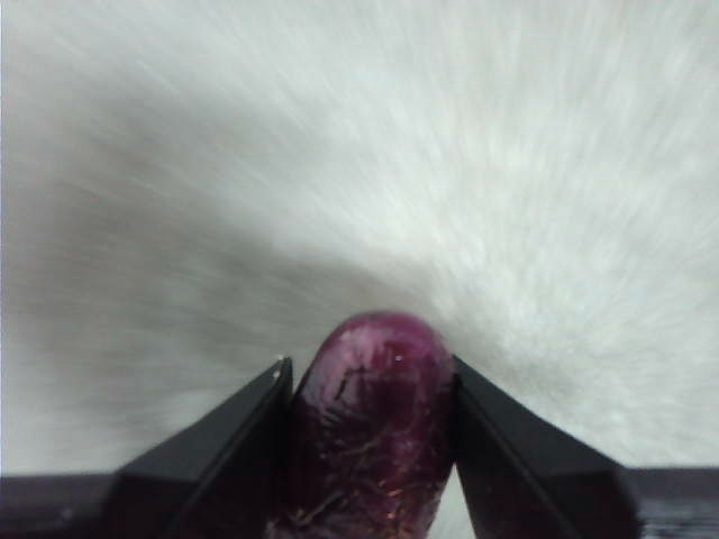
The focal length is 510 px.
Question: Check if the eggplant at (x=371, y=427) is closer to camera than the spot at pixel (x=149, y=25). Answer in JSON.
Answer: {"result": true}

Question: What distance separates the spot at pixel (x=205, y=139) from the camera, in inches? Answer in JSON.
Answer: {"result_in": 7.8}

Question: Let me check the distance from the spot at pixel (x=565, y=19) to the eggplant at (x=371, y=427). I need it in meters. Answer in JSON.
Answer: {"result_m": 0.156}

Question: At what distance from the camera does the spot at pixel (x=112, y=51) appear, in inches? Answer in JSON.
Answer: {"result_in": 8.2}

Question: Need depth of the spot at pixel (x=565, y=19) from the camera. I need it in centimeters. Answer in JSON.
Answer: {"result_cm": 17.8}

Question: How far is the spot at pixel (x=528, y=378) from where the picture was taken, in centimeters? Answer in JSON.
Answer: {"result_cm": 17.1}

